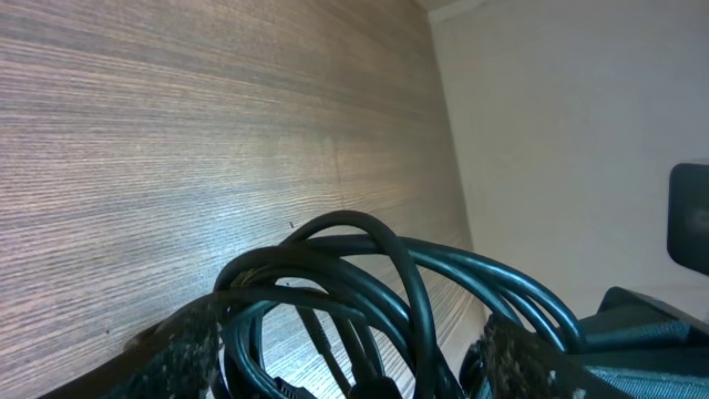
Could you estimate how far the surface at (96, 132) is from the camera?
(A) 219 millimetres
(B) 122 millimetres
A
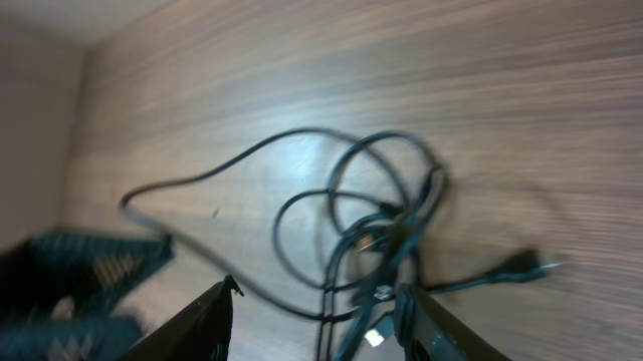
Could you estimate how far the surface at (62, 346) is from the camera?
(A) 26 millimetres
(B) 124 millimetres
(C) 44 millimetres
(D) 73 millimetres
B
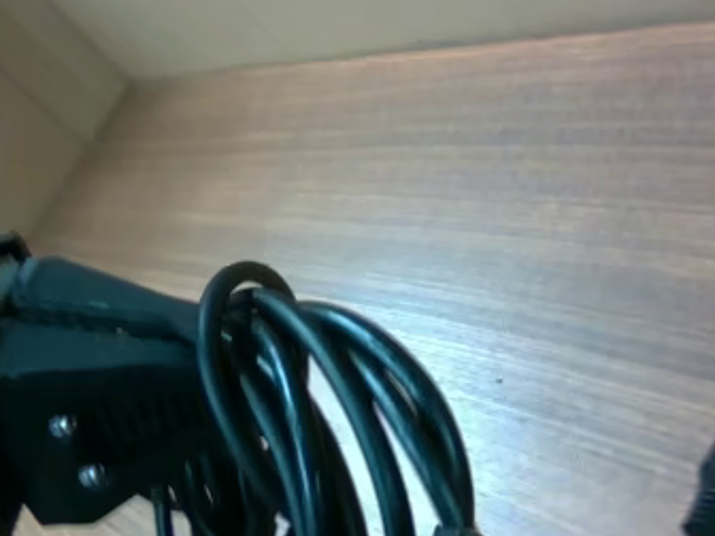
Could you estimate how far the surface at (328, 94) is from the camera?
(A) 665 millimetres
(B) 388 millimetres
A
